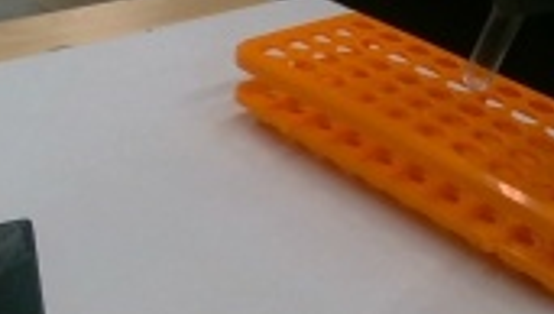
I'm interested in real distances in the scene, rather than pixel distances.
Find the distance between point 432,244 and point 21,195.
20.9 cm
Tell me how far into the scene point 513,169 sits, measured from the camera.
34.7 cm
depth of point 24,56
47.9 cm
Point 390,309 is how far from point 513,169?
9.6 cm
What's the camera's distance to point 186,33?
55.0 cm
